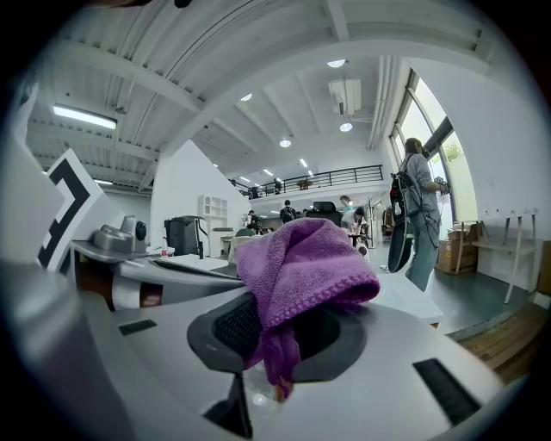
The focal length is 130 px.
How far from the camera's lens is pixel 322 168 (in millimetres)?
6179

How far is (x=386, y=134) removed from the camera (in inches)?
148.60

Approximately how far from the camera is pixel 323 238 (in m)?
0.101

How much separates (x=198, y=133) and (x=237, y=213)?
4.517 metres

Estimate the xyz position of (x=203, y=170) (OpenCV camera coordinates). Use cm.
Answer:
(-241.8, -164.8, 370.7)

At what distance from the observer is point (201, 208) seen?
357.4 cm

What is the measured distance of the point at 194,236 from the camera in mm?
2267

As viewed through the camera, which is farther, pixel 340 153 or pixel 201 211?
pixel 340 153

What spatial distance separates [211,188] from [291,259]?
4.661 metres

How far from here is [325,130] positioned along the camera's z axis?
517.9cm

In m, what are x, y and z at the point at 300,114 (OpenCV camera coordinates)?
(0.925, -4.628, 4.661)

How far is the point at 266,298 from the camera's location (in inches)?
3.14

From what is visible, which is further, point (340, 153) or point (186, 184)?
point (340, 153)

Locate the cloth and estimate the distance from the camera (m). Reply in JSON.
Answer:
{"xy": [301, 263], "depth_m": 0.090}

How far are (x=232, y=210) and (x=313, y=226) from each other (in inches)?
200.57

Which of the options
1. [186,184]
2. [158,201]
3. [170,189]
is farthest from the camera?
[186,184]

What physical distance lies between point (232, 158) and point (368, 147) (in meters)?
7.764

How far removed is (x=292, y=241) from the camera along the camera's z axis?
0.345 ft
